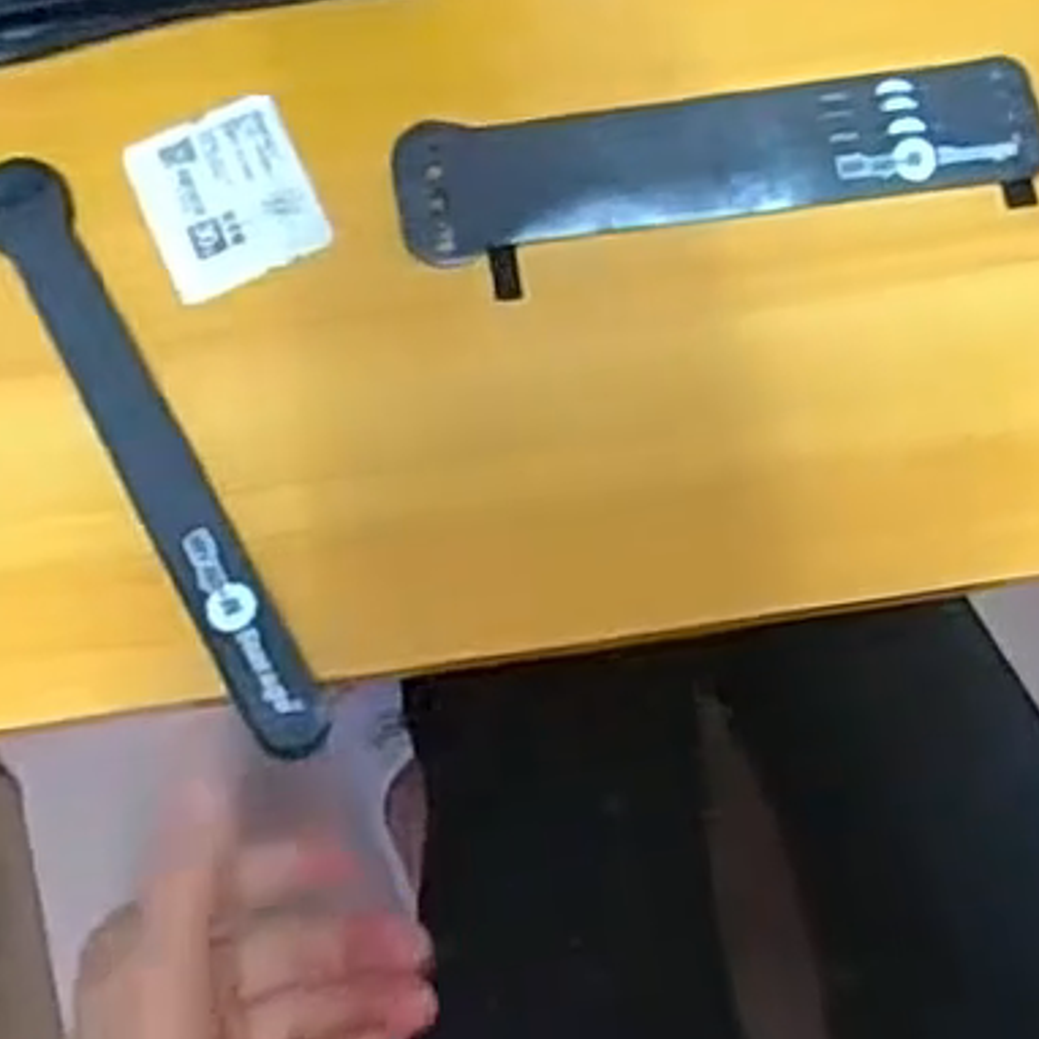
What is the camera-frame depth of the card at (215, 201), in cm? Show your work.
Edges: (188, 120), (258, 282)
Actual size across the line of sight ~ 5.5 cm
Apparent size = sqrt((258 - 188)**2 + (282 - 120)**2) = 176 px
Focal length ~ 1540 px
Depth = focal length * actual size / apparent size = 1540 * 5.5 / 176 = 48.1 cm
